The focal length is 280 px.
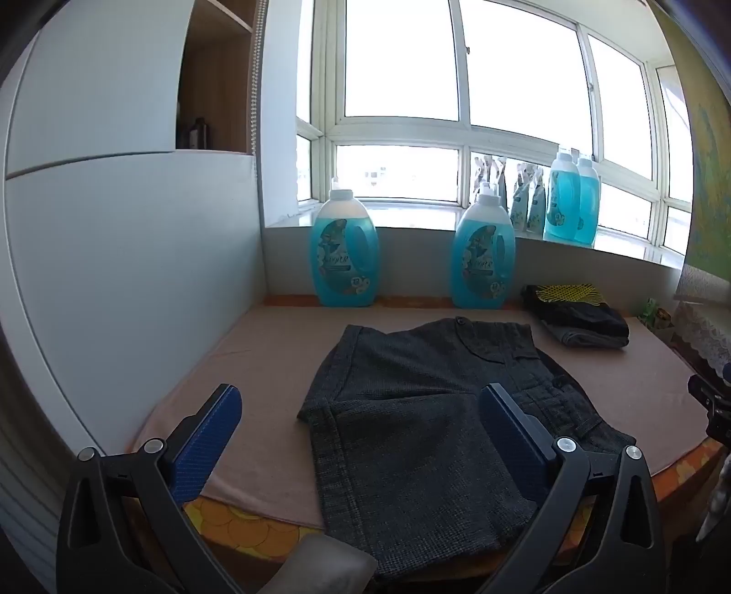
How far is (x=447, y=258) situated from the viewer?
692 millimetres

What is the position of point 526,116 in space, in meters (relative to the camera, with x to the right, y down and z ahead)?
(0.920, -1.032, 1.092)

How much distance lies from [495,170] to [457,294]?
1.362 feet

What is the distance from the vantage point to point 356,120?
119.9cm

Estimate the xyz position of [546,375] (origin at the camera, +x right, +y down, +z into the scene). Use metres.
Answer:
(0.298, 0.115, 0.367)

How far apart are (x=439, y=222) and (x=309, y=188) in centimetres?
78.9

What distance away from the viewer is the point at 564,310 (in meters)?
0.479

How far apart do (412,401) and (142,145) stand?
51.4cm

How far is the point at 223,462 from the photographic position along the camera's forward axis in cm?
26.8

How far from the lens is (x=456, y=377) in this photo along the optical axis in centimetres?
40.6

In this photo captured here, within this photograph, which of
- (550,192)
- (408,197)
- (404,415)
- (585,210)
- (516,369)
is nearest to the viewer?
(404,415)

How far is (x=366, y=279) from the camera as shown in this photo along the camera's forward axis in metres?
0.674

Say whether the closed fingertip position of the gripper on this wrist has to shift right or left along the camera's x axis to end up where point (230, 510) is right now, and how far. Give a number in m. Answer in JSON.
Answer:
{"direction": "left", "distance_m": 0.135}

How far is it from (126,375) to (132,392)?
0.028m

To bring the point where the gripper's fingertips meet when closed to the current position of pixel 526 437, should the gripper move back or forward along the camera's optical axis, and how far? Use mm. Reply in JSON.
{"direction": "back", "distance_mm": 63}

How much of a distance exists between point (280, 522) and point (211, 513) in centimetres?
7.7

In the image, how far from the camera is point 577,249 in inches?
24.43

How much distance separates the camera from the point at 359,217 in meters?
0.625

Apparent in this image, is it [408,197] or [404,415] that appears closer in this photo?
[404,415]

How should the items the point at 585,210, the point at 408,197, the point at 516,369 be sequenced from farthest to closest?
the point at 408,197 > the point at 585,210 > the point at 516,369

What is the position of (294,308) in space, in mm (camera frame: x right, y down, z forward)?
(-164, 12, 691)

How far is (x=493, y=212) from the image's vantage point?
0.570m

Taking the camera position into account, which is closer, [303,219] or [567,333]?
[567,333]

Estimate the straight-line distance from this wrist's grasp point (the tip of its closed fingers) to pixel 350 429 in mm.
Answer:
198

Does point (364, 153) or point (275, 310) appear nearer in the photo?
point (275, 310)

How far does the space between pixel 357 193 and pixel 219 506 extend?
144.9 centimetres

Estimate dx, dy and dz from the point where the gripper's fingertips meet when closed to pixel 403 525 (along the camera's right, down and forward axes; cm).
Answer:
(4.0, 16.7, 6.4)
